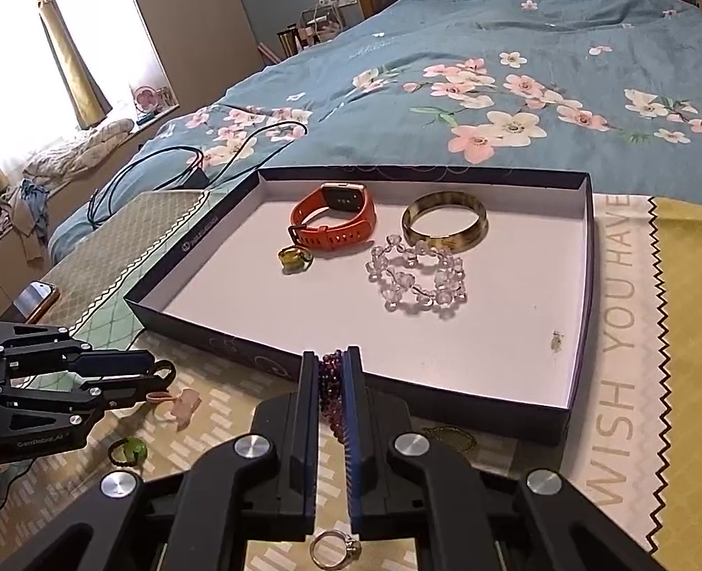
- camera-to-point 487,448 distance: 18 cm
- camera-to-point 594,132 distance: 50 cm
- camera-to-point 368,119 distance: 61 cm
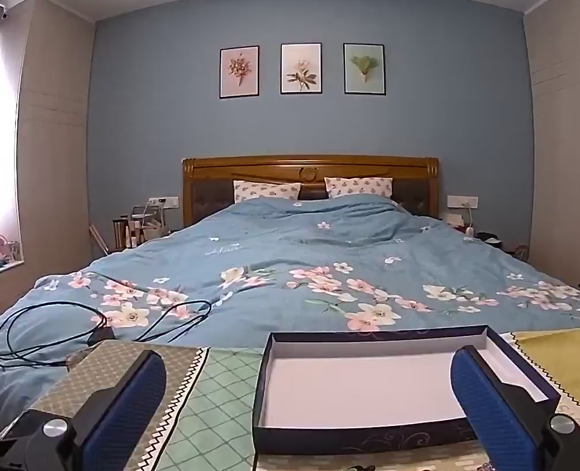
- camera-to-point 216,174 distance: 244 cm
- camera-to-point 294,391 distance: 36 cm
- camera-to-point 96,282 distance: 99 cm
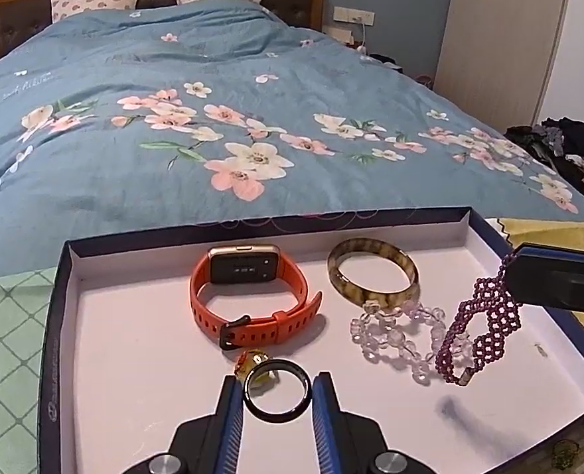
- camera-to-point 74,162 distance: 45 cm
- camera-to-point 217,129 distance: 60 cm
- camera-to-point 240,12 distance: 163 cm
